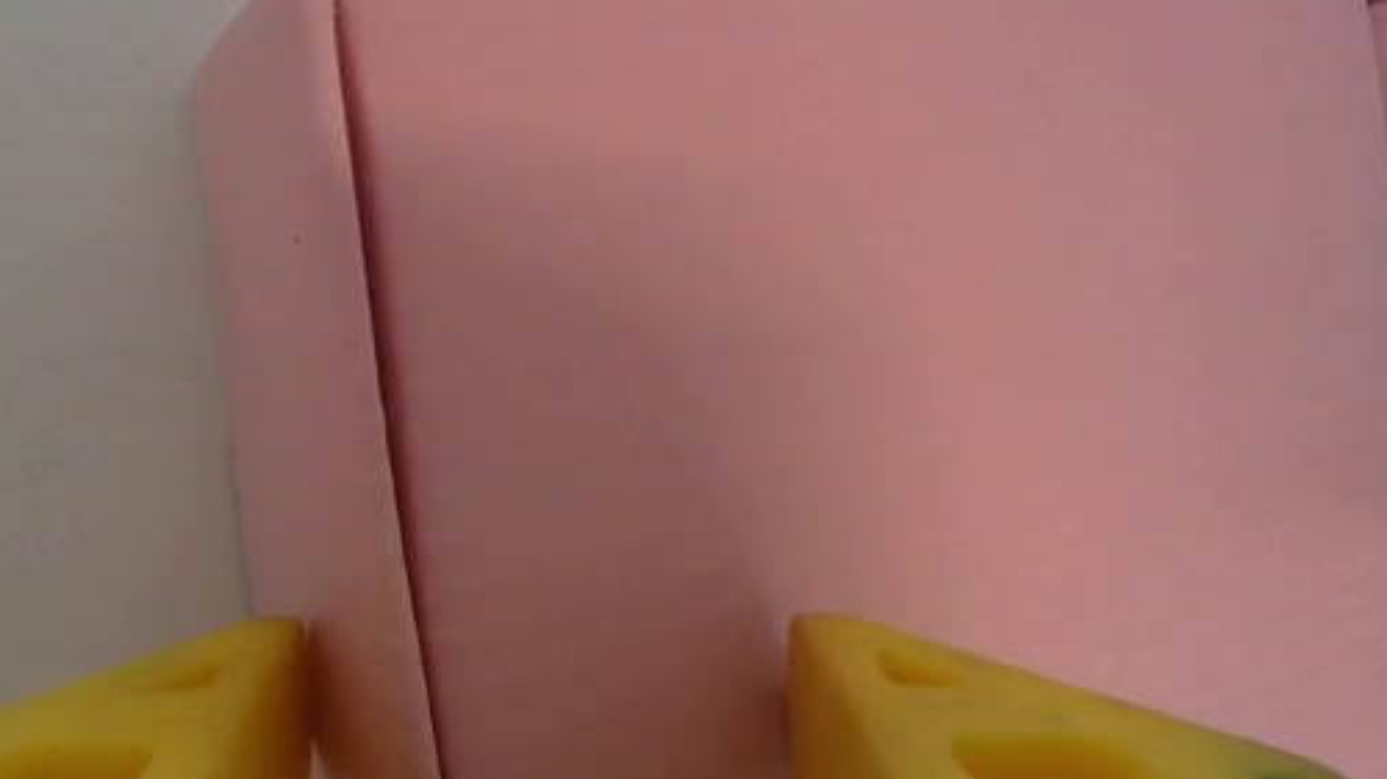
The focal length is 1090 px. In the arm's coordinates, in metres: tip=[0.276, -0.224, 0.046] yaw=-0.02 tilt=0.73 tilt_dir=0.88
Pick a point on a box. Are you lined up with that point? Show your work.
Box: at (858, 320)
Going straight down, the gripper lands at: (564, 669)
Gap right in the image ≈ 0.024 m
Gap up in the image ≈ 0.029 m
Image right, in the arm's axes = (cos(yaw), sin(yaw)) = (cos(-0.02), sin(-0.02)) = (1.000, -0.020)
Image up, in the arm's axes = (-sin(yaw), cos(yaw)) = (0.020, 1.000)
Move = gap right × image right + gap up × image up = 0.024 × (1.000, -0.020) + 0.029 × (0.020, 1.000) = (0.025, 0.029) m
Target = tip + move = (0.276, -0.224) + (0.025, 0.029) = (0.301, -0.195) m
Length of the move = √(0.025² + 0.029²) = 0.038 m
Lined up (within 0.02 m)? 0.038 ≥ 0.02, so no
